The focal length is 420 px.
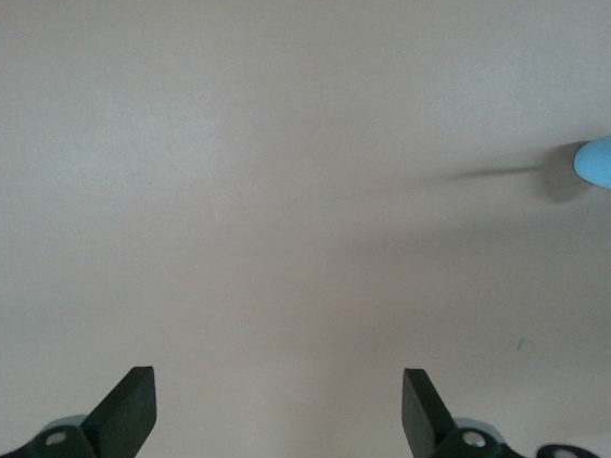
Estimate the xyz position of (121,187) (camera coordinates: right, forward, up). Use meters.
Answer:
(-0.255, 0.581, 0.058)

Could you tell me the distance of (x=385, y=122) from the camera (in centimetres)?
57.6

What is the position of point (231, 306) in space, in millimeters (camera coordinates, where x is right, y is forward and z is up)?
(-107, 612, -113)

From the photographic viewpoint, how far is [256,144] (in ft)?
1.890

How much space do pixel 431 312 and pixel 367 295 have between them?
100 millimetres

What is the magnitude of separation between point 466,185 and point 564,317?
0.258m

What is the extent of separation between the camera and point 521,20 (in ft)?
1.832

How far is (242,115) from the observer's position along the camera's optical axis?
570 mm

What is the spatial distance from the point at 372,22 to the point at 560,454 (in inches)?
22.10

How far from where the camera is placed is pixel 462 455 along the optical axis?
0.326 ft

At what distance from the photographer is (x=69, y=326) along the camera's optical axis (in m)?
0.611

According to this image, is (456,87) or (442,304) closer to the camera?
(456,87)

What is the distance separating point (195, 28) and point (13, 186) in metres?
0.331

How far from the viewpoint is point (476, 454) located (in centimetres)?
9.9

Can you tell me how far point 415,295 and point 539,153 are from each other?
26.6 cm

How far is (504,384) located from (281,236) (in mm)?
414

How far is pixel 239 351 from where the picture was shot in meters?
0.624

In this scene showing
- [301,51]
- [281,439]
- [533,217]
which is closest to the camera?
[301,51]

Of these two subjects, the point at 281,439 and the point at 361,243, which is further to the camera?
the point at 281,439

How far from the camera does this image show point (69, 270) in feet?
1.962

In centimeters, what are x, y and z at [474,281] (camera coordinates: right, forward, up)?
(24.9, 61.5, -7.7)

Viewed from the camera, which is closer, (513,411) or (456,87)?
(456,87)

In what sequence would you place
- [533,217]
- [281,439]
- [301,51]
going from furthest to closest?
[281,439] → [533,217] → [301,51]
